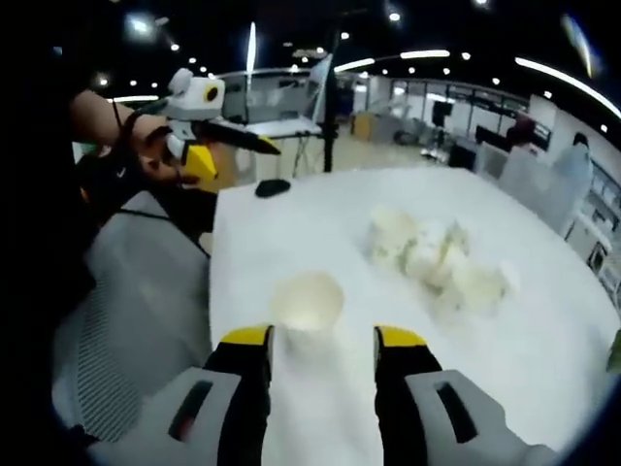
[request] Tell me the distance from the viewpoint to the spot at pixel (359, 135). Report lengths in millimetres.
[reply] 4746 millimetres.
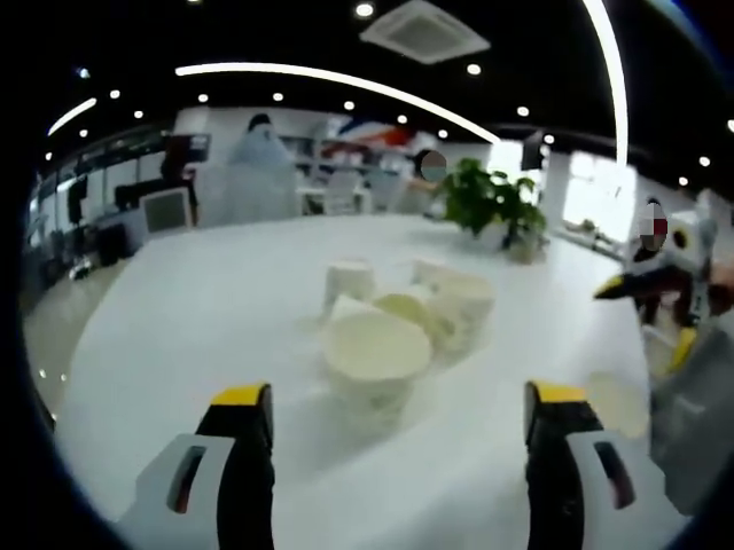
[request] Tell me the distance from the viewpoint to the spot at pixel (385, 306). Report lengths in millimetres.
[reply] 251 millimetres.
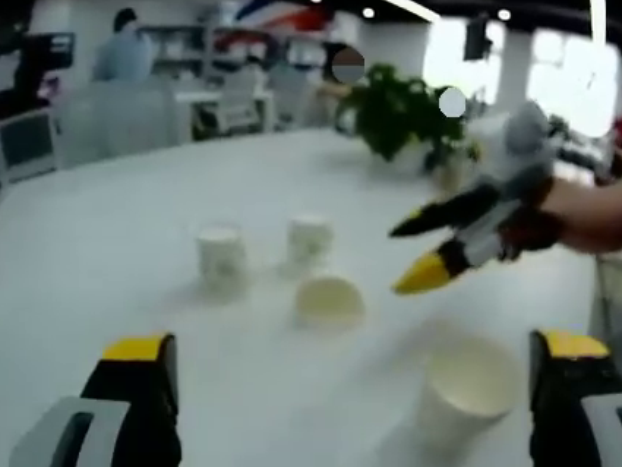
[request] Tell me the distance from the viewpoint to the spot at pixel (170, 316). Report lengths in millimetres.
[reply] 333 millimetres.
